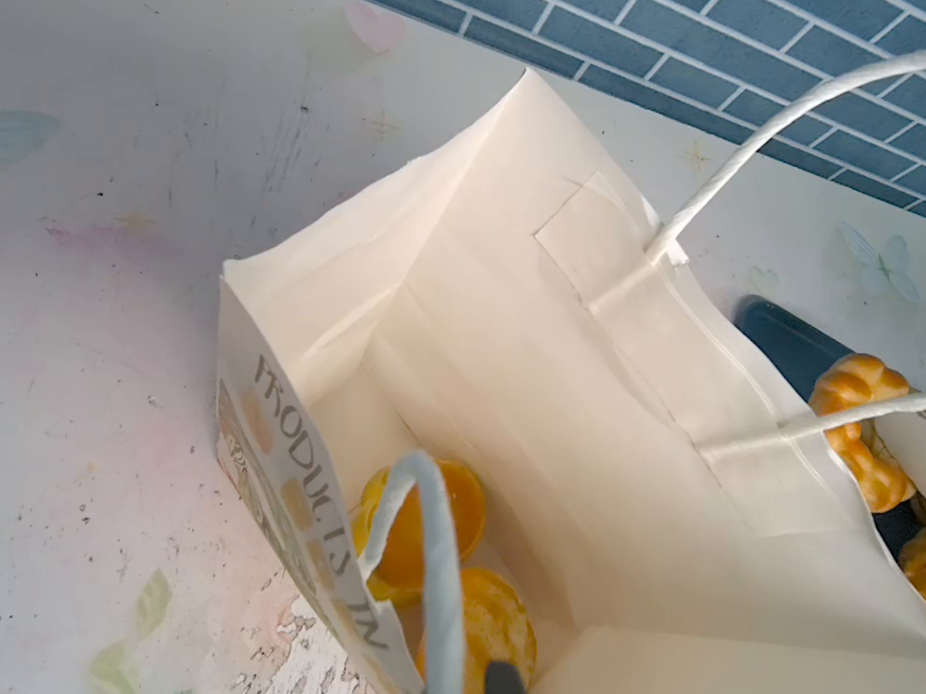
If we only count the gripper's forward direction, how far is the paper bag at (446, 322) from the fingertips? 197 millimeters.
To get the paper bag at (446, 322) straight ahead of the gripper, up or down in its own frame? Down.
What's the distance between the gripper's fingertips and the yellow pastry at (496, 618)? 216 millimeters.
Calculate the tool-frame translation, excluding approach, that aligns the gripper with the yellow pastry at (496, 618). 15 millimeters to the right, 159 millimeters down.
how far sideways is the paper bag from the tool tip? 8 millimeters to the left.
